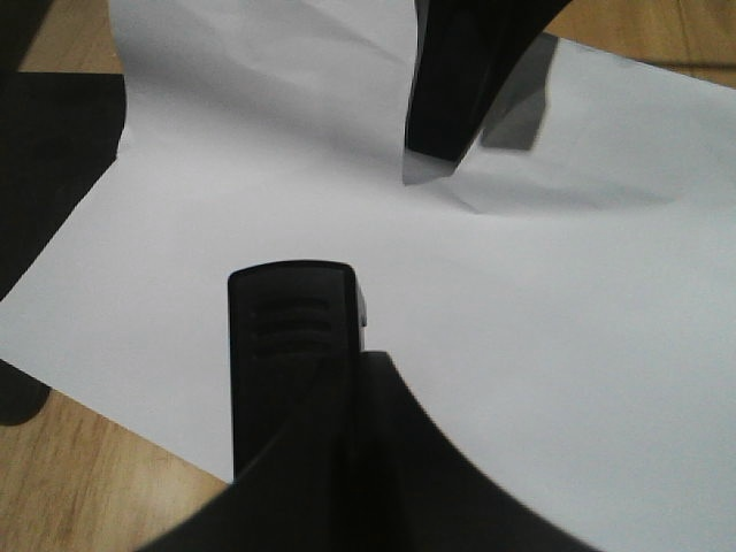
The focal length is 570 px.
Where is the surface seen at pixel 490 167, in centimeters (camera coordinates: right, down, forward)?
(5.9, -3.7, 24.9)

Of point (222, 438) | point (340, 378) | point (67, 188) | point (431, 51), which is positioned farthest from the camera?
point (67, 188)

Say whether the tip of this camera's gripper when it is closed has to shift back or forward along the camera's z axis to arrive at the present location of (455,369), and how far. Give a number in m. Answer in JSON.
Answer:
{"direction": "forward", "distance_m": 0.092}

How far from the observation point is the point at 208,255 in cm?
24.9

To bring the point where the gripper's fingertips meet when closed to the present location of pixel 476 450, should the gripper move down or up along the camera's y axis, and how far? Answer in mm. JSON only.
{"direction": "down", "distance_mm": 39}

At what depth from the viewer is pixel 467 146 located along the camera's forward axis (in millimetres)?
212

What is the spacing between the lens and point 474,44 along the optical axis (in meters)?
0.19

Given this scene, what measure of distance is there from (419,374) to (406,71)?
0.499 ft

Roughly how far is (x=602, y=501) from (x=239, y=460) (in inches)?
4.87

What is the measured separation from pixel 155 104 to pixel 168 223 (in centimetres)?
6.5

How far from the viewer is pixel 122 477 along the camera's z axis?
0.21 metres

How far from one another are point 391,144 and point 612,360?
5.22 inches

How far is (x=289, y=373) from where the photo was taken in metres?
0.13

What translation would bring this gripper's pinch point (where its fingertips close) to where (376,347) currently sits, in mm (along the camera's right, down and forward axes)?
(8, 7, 101)

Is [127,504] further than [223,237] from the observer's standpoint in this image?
No

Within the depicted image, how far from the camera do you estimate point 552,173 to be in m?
0.24

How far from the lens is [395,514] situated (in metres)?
0.06

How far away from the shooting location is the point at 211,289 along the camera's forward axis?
24.1cm

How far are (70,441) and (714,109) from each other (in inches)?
11.64

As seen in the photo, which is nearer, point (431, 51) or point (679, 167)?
point (431, 51)

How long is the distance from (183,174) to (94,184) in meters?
0.04

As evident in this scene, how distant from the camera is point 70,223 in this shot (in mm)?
267

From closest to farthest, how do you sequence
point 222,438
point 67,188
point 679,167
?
point 222,438
point 679,167
point 67,188

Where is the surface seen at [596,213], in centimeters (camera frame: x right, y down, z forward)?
(9.8, -1.6, 23.3)

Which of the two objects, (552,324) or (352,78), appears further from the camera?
(352,78)

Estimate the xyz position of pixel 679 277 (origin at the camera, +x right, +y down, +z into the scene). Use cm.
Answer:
(12.1, 0.9, 21.5)

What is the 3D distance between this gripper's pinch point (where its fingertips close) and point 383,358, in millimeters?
13
